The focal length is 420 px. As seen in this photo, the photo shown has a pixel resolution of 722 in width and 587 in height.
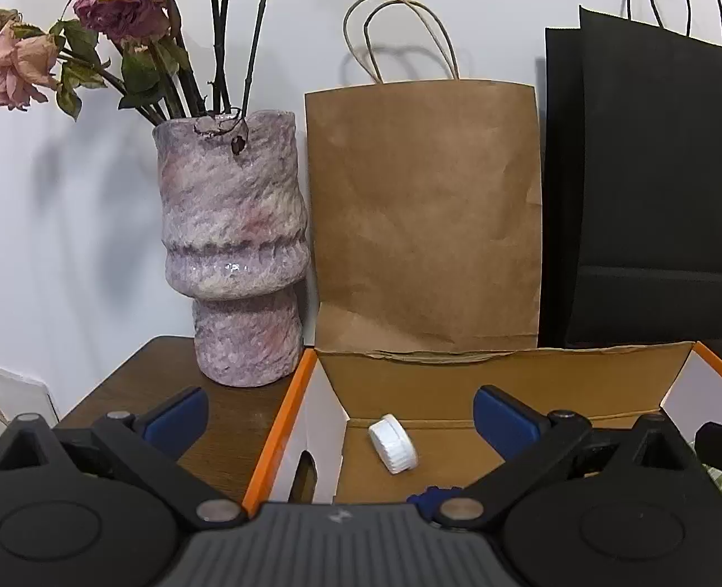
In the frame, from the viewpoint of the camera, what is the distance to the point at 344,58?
0.363 m

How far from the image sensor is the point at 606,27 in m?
0.227

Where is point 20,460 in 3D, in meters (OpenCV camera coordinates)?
(-0.077, 0.039, 0.065)

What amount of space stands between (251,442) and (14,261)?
0.570m

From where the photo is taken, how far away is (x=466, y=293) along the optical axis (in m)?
0.349

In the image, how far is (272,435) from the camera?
0.680 feet

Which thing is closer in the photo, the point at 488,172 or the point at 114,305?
the point at 488,172

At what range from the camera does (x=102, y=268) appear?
1.623 feet

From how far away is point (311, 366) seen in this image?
0.282 metres

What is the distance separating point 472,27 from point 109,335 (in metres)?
0.615

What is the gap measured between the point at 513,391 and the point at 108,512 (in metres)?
0.301

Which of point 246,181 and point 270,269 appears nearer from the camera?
point 246,181

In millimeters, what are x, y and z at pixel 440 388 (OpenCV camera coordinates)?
(60, 72, 306)

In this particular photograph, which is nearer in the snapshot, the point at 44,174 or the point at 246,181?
the point at 246,181

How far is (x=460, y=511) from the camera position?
0.199 feet

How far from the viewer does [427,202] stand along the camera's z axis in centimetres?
33.9

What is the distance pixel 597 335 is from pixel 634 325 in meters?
0.037

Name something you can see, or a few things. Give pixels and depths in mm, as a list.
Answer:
- pink stone vase (233, 249): 316 mm
- open cardboard box (512, 378): 298 mm
- brown paper bag (428, 216): 342 mm
- white bottle cap (393, 443): 268 mm
